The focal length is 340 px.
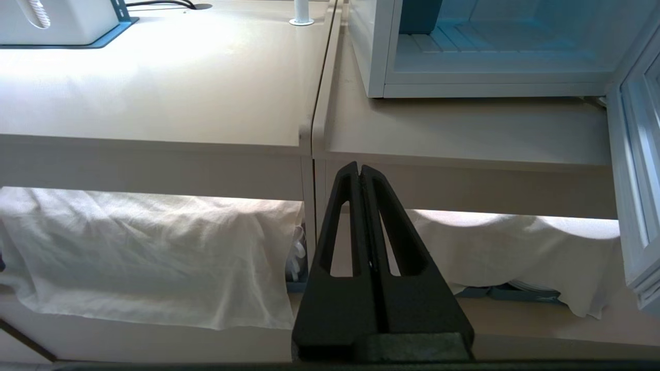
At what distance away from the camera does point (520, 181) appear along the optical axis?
42.2cm

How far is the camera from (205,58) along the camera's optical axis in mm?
618

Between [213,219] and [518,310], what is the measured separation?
73.1 cm

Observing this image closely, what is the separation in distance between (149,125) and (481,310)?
30.66 inches

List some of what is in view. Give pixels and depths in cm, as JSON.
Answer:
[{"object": "mini fridge", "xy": [383, 62], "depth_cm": 44.5}]

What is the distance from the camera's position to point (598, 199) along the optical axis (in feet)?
1.433

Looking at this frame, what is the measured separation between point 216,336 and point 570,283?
0.797 metres

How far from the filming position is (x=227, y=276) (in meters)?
0.752

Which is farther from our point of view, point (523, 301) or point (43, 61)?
point (523, 301)

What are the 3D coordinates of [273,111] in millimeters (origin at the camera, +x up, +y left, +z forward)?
(112, 77, 476)

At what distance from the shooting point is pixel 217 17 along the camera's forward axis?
0.797m

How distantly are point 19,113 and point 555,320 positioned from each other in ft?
3.531

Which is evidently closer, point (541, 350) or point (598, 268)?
point (598, 268)

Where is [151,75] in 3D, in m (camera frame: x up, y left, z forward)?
(0.193, 0.294, 0.564)

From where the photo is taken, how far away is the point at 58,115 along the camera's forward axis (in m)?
0.466

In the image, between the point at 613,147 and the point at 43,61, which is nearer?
the point at 613,147

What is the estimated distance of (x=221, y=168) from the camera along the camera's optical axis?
17.71 inches

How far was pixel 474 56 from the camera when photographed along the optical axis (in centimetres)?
49.6
